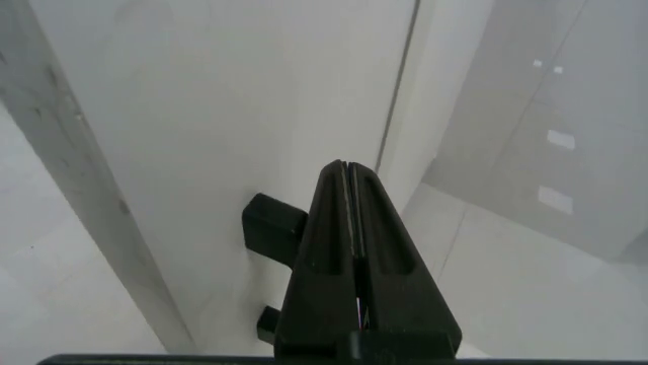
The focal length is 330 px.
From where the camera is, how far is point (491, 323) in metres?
0.818

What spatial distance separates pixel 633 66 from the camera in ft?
2.394

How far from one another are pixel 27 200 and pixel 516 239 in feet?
5.057

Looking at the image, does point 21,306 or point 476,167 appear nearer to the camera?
point 21,306

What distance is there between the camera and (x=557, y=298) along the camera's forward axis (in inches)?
34.75

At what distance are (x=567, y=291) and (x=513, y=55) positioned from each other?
2.165ft

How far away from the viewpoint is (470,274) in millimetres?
926

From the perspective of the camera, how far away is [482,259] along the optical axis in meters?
0.970

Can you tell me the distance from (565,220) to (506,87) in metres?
0.456

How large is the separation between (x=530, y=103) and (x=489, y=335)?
0.609m

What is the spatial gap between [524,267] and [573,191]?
0.848 ft

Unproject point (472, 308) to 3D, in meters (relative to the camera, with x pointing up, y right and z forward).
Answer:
(-0.325, 0.396, 0.846)

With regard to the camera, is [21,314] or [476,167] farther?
[476,167]

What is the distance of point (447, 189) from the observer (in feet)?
3.791

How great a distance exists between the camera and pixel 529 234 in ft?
3.446

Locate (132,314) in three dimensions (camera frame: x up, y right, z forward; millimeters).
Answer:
(-314, -447, 782)

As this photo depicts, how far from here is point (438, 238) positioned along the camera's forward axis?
1.017 metres

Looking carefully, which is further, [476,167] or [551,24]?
[476,167]

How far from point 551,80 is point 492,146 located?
0.765 ft

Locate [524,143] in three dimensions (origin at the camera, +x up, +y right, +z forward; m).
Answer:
(0.114, 0.591, 0.936)

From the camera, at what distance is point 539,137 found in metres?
0.908
